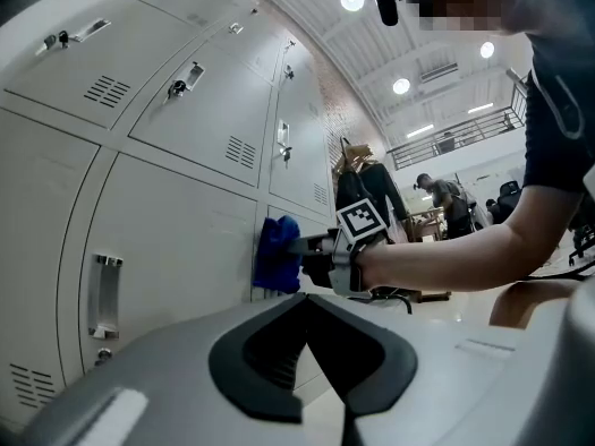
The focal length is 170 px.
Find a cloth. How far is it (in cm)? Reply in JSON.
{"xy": [277, 255], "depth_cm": 31.3}
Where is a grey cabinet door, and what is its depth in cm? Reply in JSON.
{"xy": [170, 255], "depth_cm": 20.4}
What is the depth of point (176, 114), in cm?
24.9
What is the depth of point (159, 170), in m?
0.215
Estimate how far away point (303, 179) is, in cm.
50.5
